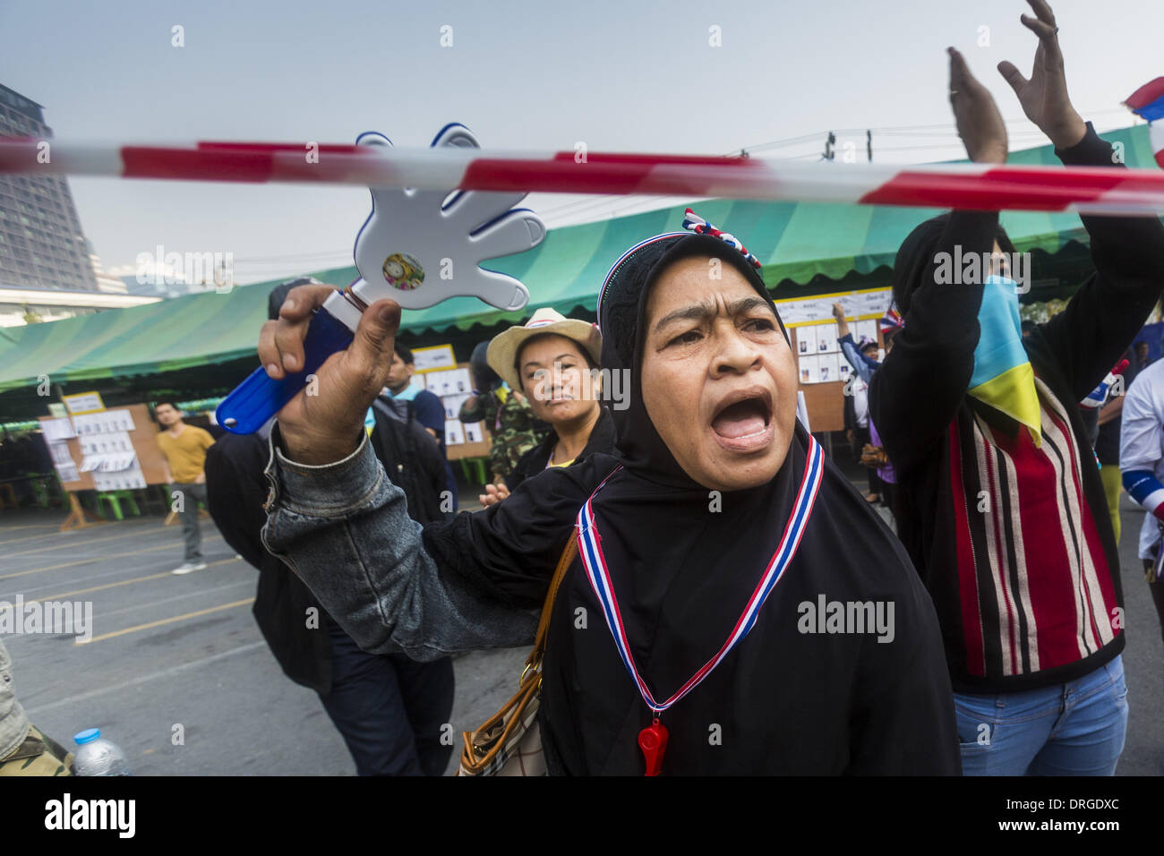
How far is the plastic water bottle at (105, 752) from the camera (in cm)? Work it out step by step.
Endpoints: (72, 767), (129, 767)
Physical size ≈ 19.3 cm
Size in pixels = 129 − 72 = 57 px
Focal length ≈ 630 px
Depth = focal length × physical size / size in pixels = 630 × 19.3 / 57 = 213.3 cm
